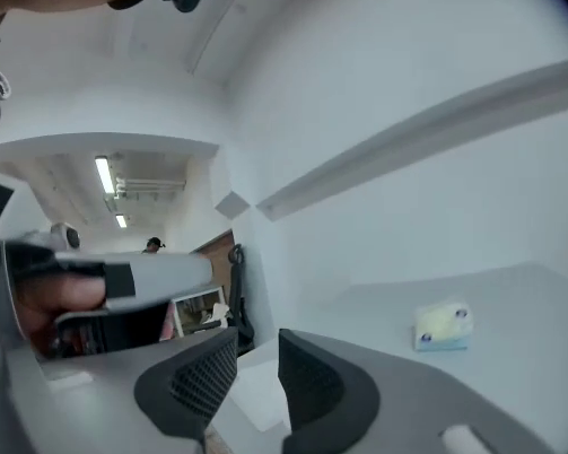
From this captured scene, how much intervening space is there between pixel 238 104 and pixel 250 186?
3.095 ft

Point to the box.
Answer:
(443, 328)

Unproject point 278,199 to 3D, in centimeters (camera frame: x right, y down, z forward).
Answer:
(-4.5, -23.4, 143.5)

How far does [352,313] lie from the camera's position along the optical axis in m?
1.055

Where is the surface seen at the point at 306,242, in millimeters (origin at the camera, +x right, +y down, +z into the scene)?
(178, 117, 1329)

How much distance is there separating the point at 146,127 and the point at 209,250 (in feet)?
7.101

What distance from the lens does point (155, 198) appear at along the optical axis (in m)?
3.761

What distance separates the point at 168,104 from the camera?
4.067ft

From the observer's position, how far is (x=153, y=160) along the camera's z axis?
2579mm

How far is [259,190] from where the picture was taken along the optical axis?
4.718 feet

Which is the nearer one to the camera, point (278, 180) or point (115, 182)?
point (278, 180)

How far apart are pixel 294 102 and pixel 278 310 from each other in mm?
1654

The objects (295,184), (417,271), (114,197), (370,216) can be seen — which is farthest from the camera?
(114,197)

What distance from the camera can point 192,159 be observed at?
9.261 feet

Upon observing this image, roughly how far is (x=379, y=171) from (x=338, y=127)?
1.131 feet

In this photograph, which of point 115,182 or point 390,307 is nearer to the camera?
point 390,307

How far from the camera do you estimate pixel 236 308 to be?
1.285 m

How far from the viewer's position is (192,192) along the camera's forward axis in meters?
2.862
